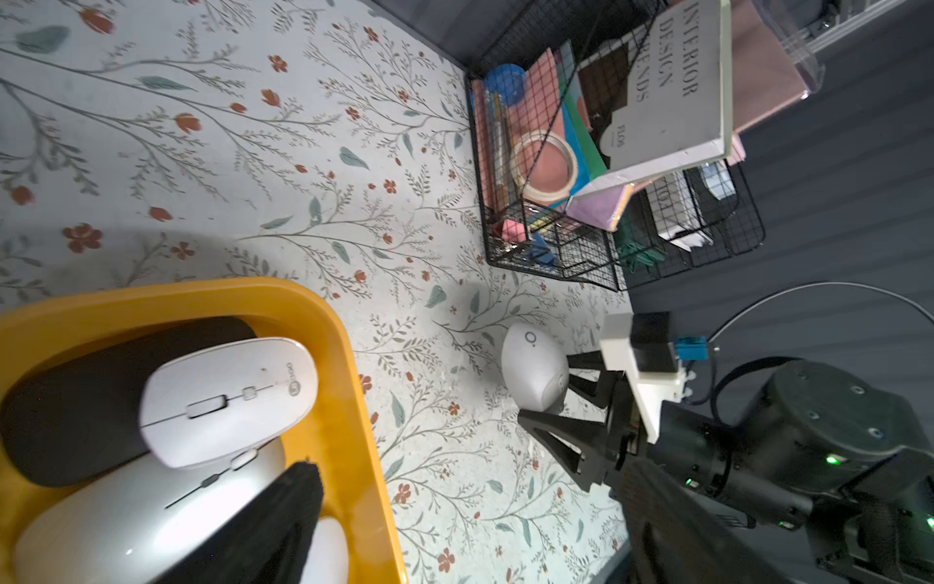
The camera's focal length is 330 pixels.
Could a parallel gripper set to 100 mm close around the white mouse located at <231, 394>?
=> Yes.
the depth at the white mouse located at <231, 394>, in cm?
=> 17.9
